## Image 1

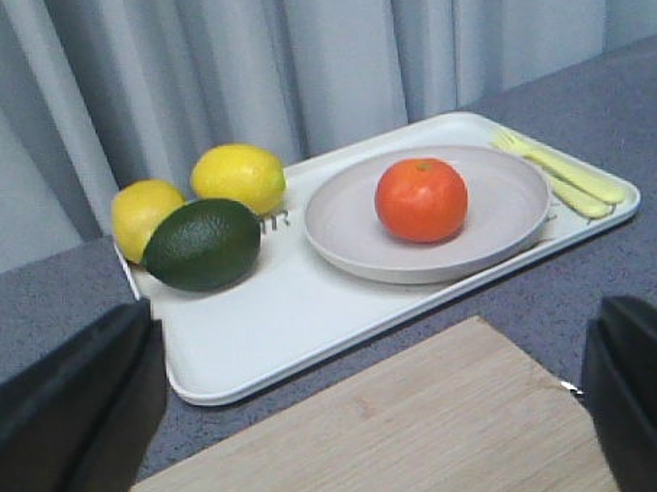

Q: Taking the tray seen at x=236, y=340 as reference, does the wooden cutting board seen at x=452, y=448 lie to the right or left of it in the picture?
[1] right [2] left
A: 1
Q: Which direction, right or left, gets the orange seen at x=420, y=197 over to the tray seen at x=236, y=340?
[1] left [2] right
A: 1
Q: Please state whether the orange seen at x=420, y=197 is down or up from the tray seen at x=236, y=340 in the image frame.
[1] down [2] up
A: 2
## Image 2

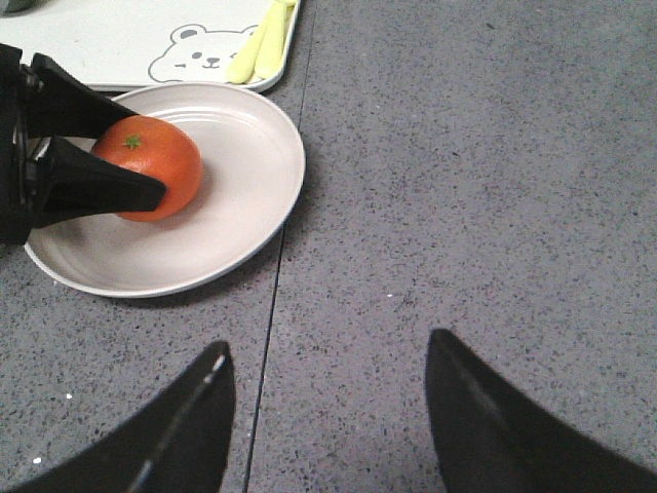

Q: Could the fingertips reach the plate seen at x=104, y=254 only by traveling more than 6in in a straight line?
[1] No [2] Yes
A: 2
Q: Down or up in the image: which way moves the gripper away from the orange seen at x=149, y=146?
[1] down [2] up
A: 1
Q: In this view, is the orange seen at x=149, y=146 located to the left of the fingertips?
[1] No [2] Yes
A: 2
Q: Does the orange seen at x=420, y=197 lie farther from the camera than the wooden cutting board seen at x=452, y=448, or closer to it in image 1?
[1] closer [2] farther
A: 2
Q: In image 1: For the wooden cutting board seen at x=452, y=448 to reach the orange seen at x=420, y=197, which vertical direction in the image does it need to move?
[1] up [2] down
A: 1
